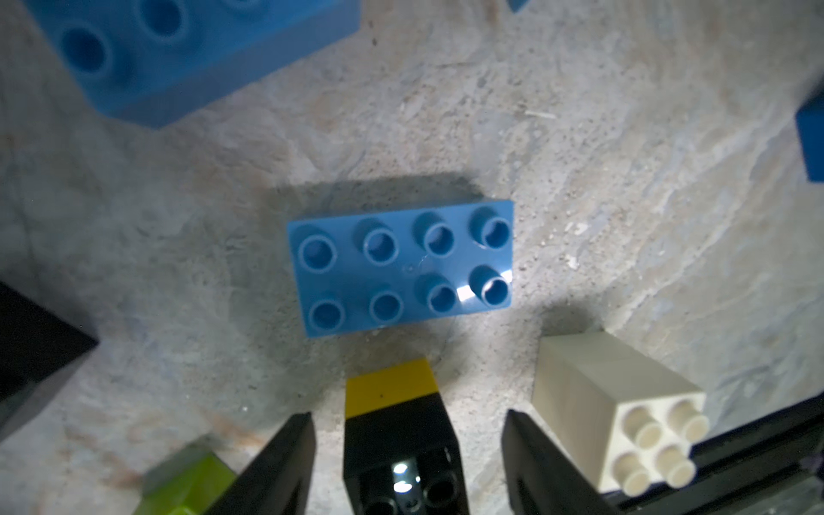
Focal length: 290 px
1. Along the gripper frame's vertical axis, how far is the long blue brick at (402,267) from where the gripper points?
4.9 cm up
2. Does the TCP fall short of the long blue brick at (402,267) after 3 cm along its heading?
No
